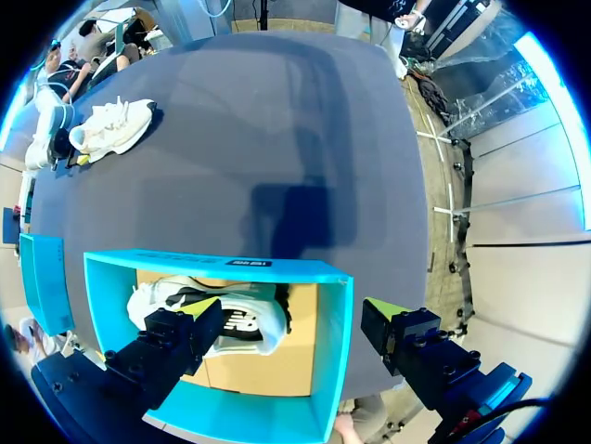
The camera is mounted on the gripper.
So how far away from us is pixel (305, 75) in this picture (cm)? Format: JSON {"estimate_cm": 35.9}
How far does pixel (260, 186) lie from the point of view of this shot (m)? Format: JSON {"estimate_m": 0.327}
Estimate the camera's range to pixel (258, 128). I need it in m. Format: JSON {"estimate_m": 0.337}
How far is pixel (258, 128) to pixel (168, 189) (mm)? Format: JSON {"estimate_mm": 207}
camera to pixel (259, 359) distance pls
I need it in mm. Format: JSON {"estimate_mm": 290}
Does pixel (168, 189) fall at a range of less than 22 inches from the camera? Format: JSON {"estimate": true}
